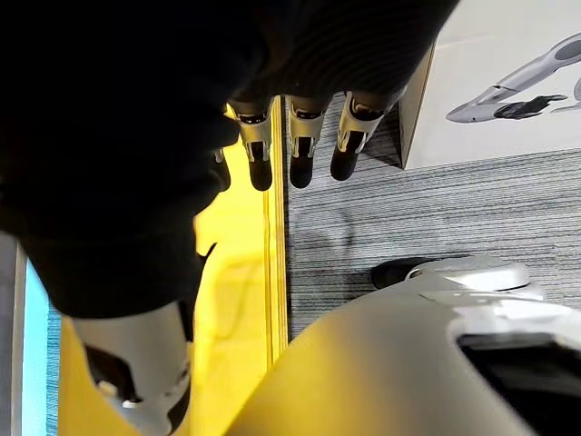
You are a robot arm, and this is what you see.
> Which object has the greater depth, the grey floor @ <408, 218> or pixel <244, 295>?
the grey floor @ <408, 218>
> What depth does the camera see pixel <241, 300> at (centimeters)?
41.1cm
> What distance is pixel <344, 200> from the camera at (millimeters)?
572mm
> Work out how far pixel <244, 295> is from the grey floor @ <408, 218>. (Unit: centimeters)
34.3cm
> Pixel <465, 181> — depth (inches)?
19.9in
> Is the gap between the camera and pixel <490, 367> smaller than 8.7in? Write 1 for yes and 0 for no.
1
